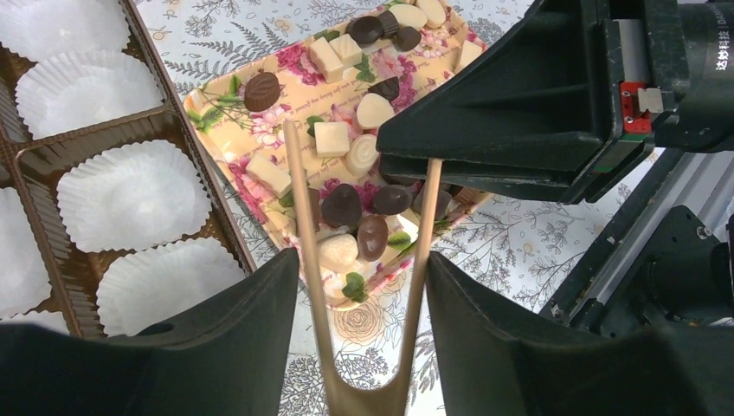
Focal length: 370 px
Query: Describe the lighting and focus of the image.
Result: The scene is brightly and evenly lit, and most of it is in fairly clear focus.
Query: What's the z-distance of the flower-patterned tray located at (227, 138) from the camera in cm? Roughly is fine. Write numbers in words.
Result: thirty centimetres
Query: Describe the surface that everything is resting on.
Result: It is a white surface printed with a dark pattern of leaves and flowers.
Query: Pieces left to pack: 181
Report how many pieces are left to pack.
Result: 181 pieces
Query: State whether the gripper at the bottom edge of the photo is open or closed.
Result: The gripper is open.
